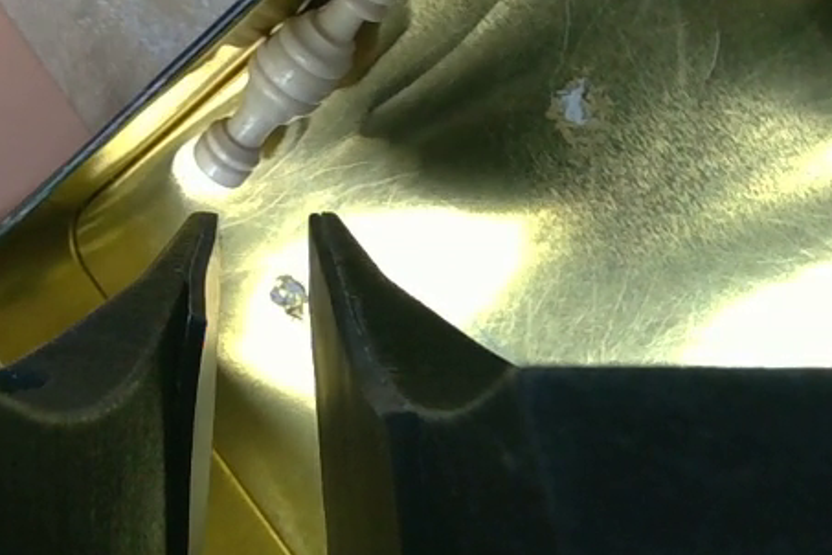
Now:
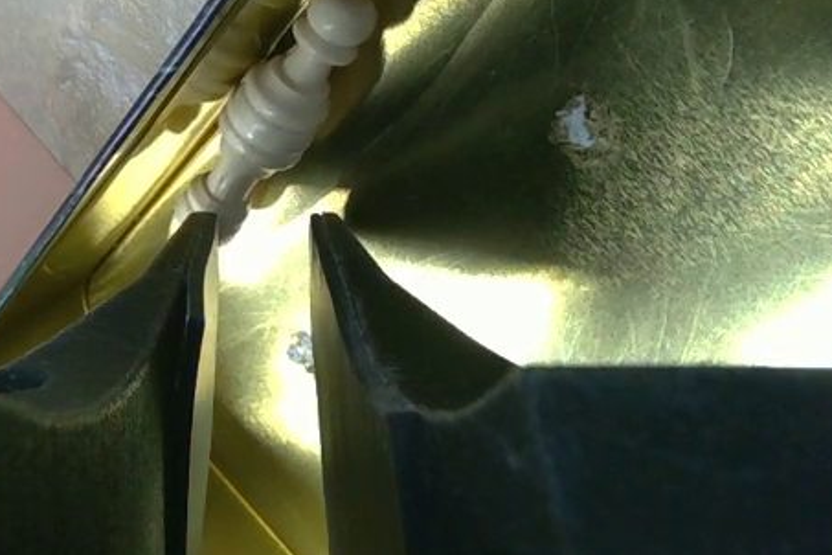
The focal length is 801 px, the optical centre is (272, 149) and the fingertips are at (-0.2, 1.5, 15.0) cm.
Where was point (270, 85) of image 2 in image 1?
[308, 36]
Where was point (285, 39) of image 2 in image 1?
out of view
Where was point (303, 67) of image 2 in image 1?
[341, 21]
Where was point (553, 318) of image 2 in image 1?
[526, 277]
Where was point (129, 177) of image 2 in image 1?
[143, 118]
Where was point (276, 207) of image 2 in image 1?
[282, 152]
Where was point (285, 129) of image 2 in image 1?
[318, 78]
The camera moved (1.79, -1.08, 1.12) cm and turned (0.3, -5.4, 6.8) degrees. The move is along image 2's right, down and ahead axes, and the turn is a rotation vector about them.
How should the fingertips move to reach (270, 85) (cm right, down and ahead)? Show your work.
Match in image 1: (308, 36)
Lens distortion: small
With the camera's turn undone = (308, 36) rotated by (-0.3, 5.4, -6.8) degrees = (370, 31)
Disparity in x = 370 - 270 = 100 px
Pixels from centre = 370 - 272 = 98 px
Depth = (focal length × move right - pixels from centre × move ahead) / disparity = (801 × 1.79 - 98 × 1.12) / 100 = (1433.79 - 109.76) / 100 = 1324.03 / 100 = 13.2 cm
Right of the camera = (x - centre x) × depth / focal length = (270 - 272) × 13.2 / 801 = 0.0 cm
Down from the camera = (y - centre y) × depth / focal length = (85 - 149) × 13.2 / 801 = -1.1 cm
Offset = (right, down, depth) - fingertips = (0.0, -1.1, 13.2) - (-0.2, 1.5, 15.0) = (0.2, -2.6, -1.8) cm
Would closing now pinch that exact spot? no
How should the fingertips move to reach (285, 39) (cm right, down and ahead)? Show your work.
Match in image 1: out of view, so can't triangulate
Depth ≈ 14.0 cm
Right of the camera = (x - centre x) × depth / focal length = (285 - 272) × 14.0 / 801 = 0.2 cm
Down from the camera = (y - centre y) × depth / focal length = (39 - 149) × 14.0 / 801 = -1.9 cm
Offset = (right, down, depth) - fingertips = (0.2, -1.9, 14.0) - (-0.2, 1.5, 15.0) = (0.4, -3.4, -1.0) cm
Would closing now pinch that exact spot? no
